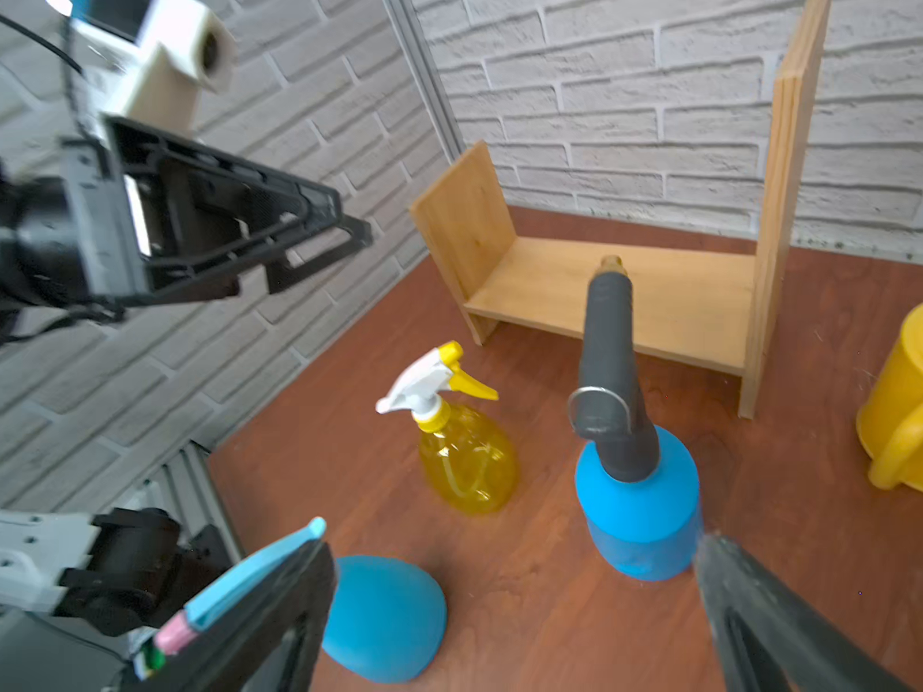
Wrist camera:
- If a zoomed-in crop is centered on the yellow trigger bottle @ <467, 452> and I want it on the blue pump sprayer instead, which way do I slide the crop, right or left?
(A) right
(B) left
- A
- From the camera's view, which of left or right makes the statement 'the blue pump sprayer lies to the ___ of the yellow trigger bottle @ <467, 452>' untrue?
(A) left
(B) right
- A
